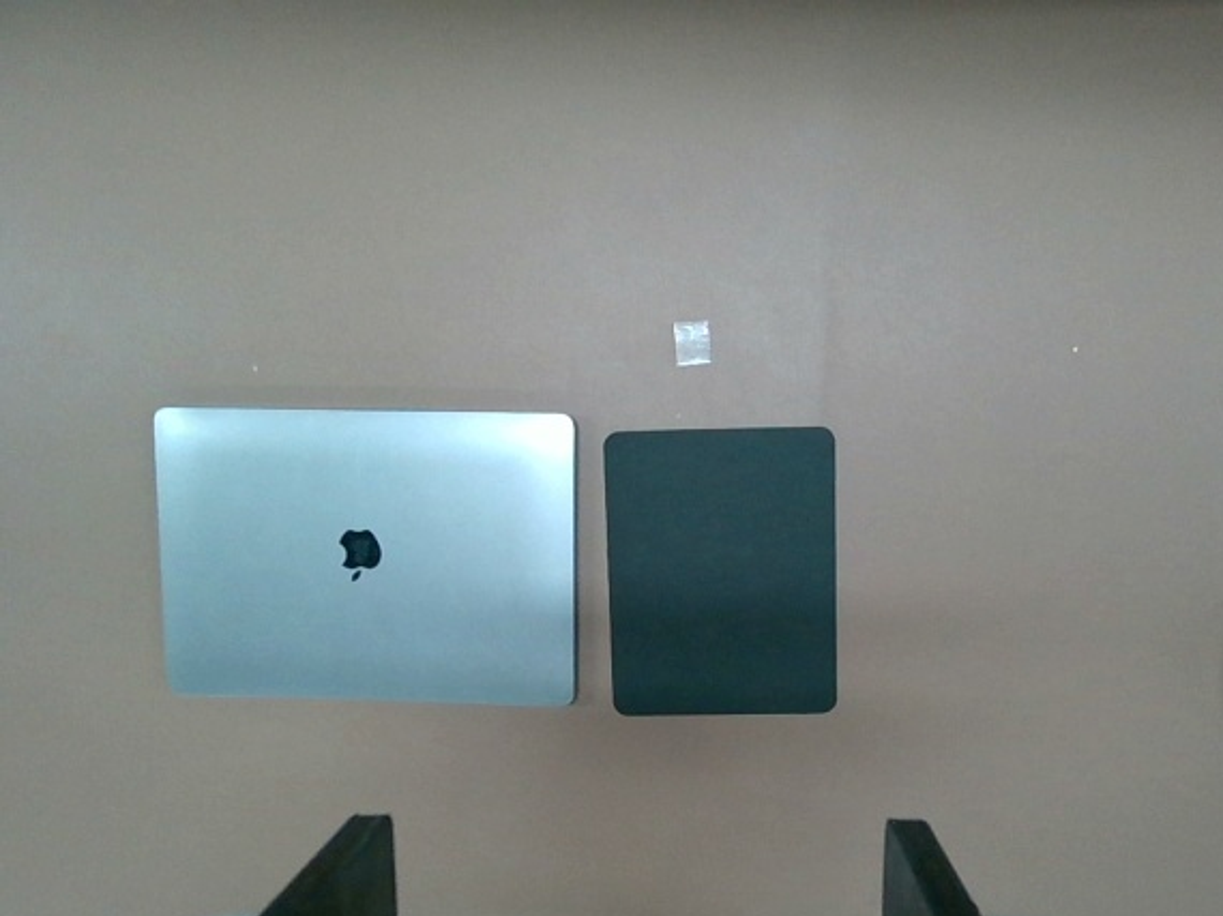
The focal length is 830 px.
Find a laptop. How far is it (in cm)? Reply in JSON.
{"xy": [365, 556], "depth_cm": 59.8}
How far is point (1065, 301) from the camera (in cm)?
57.0
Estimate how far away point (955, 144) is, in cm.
56.1
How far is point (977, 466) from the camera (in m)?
0.584
